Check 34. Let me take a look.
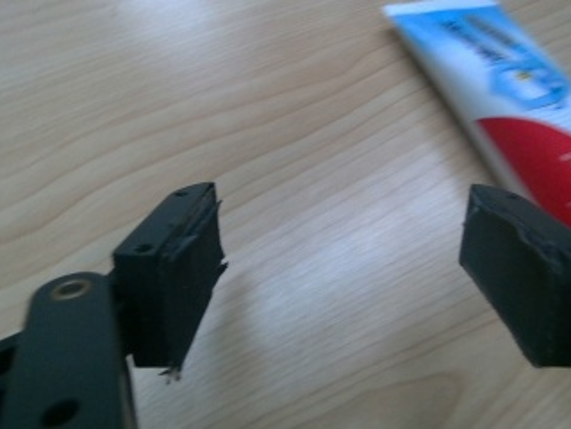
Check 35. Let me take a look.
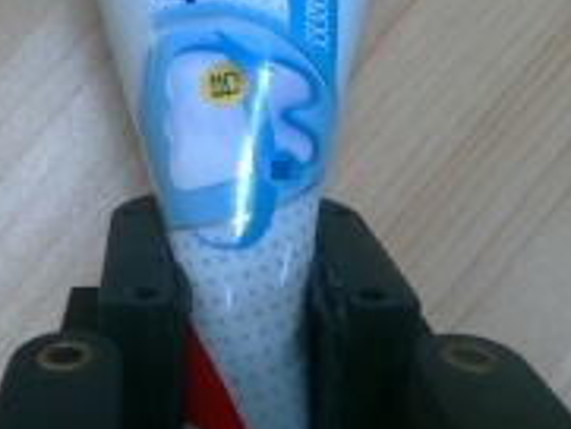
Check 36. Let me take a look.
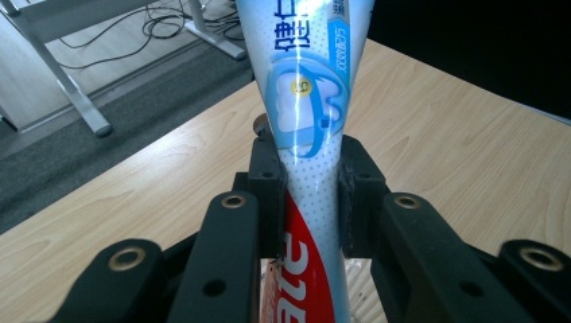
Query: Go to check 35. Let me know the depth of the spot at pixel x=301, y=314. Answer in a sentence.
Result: It's about 9 centimetres away.
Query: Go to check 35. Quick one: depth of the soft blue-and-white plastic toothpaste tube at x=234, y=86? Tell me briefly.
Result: About 9 centimetres from the camera.
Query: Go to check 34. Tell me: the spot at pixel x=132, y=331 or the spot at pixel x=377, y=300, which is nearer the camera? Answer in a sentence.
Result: It looks like the spot at pixel x=132, y=331 is nearer.
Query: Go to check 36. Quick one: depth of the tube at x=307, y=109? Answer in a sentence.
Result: Its depth is about 9 centimetres.
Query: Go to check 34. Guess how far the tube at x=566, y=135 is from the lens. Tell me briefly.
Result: Looks like 12 centimetres.
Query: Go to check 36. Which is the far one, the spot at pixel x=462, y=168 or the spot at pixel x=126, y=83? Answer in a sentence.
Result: That's the spot at pixel x=126, y=83.
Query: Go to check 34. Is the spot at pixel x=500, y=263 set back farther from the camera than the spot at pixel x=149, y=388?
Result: no
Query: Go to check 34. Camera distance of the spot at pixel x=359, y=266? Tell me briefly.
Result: Depth: 13 centimetres.
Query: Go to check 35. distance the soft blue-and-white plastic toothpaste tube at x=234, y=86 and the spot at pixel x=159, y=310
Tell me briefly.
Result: 3 centimetres or so.
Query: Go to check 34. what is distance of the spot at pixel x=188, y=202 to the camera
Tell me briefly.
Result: About 9 centimetres.
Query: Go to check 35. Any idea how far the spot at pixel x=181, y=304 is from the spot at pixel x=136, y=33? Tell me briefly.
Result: roughly 4 centimetres
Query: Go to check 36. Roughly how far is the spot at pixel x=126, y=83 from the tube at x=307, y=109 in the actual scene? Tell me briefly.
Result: Somewhere around 155 centimetres.
